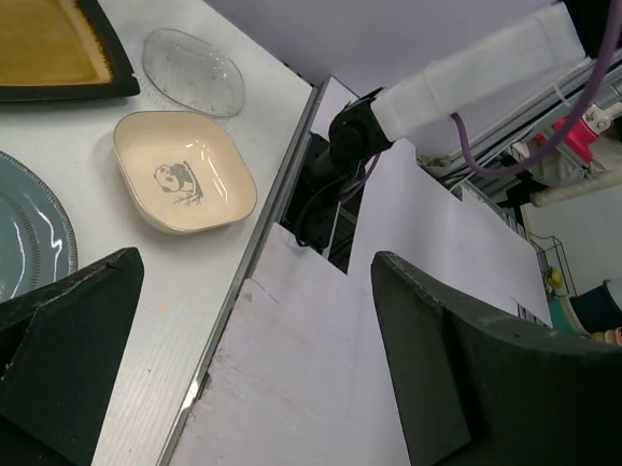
The gap from the gripper tips to the teal plate at (3, 235) is around 10.9 inches.
The gap from the gripper tips to the square plate at (23, 32) is around 17.2 inches.
